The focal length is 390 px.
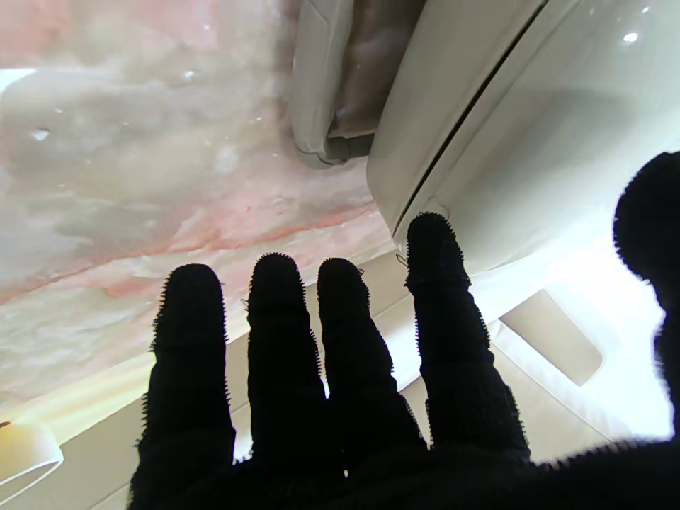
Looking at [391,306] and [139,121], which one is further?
[391,306]

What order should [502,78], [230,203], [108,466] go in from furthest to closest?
[108,466]
[230,203]
[502,78]

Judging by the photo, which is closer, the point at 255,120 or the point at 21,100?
the point at 21,100

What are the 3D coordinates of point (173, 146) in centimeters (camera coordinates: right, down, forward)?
(-7.6, -5.0, 18.4)

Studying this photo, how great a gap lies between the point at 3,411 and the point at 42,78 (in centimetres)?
34.8

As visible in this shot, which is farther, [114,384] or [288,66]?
[114,384]

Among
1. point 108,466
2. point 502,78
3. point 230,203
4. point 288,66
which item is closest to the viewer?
point 502,78

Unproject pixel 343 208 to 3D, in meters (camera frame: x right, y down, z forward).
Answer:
(0.004, -0.039, 0.324)

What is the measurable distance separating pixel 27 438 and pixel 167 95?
368mm

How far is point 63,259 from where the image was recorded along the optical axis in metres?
0.217

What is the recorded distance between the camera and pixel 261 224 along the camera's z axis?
280 mm

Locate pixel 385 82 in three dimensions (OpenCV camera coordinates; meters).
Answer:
(0.024, -0.088, 0.195)

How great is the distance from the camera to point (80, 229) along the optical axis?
203mm

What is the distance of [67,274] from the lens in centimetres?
23.0

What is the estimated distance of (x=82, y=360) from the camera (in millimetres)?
340

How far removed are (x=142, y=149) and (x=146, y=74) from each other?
0.127 ft

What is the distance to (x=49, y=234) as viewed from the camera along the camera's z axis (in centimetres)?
19.6

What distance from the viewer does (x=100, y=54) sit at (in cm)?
13.6

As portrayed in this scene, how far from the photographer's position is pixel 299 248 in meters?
0.351

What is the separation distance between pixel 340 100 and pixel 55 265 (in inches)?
6.88

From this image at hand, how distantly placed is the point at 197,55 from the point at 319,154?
8.1cm

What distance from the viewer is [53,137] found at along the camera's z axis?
6.05 inches

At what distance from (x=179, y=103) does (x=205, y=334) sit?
0.109 m
